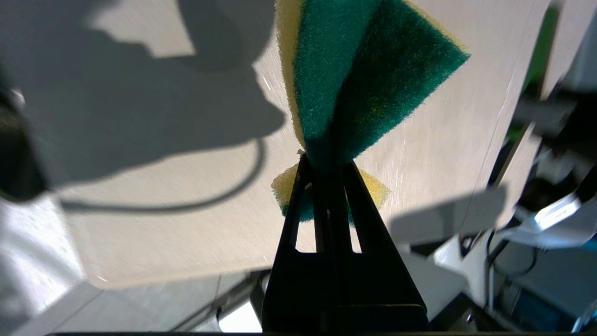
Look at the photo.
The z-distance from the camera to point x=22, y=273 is 30.0 cm.
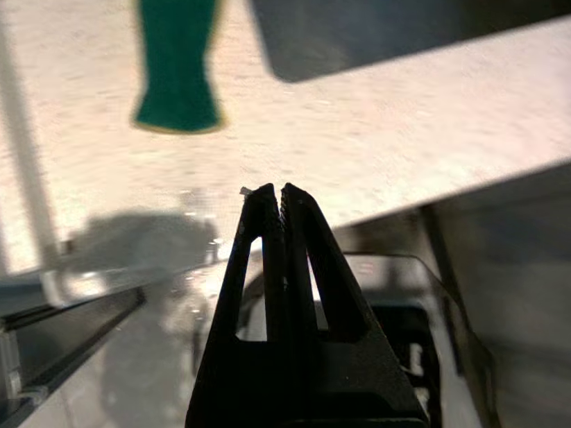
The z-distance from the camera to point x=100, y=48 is 27.0 cm.
